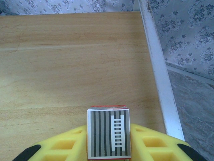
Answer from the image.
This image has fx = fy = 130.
The white edge rail located at (160,77) lies ahead of the gripper tips, along the gripper axis, by 3.1 cm.
In the camera picture, the jaws need to travel toward the white edge rail located at (160,77) by going up.
Laterally, the white edge rail located at (160,77) lies away from the gripper tips by 4.4 cm to the right.
The z-distance from the camera to the striped truck located at (108,141) is 7.5 cm.
